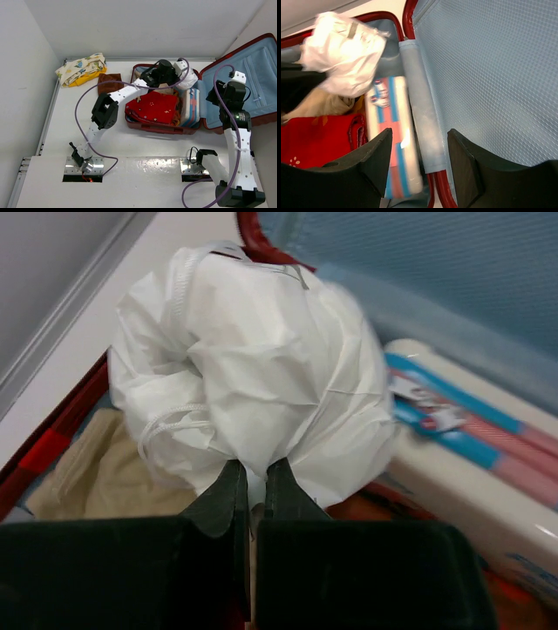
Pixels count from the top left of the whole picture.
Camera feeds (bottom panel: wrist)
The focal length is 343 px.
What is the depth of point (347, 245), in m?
0.26
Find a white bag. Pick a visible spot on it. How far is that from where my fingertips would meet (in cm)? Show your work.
Where the fingertips would meet: at (266, 463), depth ≈ 14.9 cm
White bag: at (261, 369), depth ≈ 11.6 cm
Forward = object depth − fingertip depth = 11.6 − 14.9 = -3.3 cm
Right of the fingertips ≈ 0.0 cm
Down from the fingertips ≈ -3.6 cm
Straight-line distance = √(forward² + right² + down²) = √((-3.3)² + 0.0² + (-3.6)²) = 4.9 cm
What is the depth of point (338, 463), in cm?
14.0
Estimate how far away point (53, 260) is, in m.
0.41
